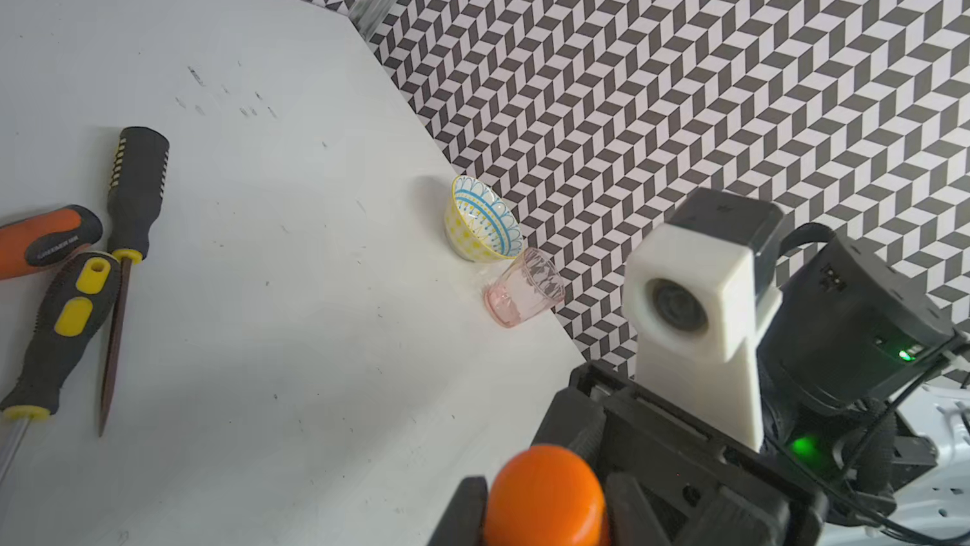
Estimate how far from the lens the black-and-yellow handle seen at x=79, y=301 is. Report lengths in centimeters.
Roughly 22.3 cm.

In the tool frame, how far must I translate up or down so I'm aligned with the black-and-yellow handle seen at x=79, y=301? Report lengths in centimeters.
Down: 4.0 cm.

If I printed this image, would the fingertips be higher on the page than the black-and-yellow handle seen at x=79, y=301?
No.

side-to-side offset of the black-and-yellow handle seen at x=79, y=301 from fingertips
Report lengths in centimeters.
Left: 23.0 cm.

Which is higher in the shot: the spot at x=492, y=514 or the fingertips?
The fingertips.

